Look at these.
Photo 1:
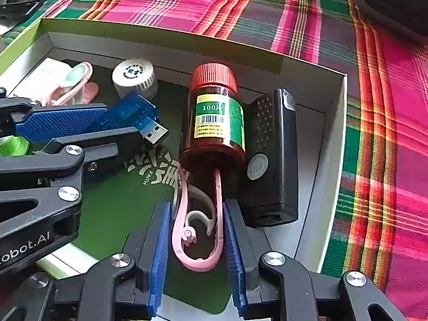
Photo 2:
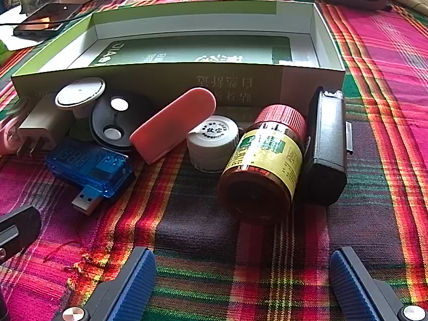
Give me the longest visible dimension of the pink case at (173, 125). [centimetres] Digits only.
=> 4.8
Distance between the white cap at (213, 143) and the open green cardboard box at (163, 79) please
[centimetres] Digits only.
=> 6.3
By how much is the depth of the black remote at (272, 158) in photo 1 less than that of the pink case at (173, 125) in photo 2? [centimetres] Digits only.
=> 3.4
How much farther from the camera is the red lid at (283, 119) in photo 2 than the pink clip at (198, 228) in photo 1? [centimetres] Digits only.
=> 2.7
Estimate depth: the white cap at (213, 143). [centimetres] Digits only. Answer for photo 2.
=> 14.8
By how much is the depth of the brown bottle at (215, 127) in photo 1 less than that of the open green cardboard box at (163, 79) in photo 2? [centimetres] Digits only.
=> 5.6
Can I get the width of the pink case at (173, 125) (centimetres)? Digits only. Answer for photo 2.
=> 1.9
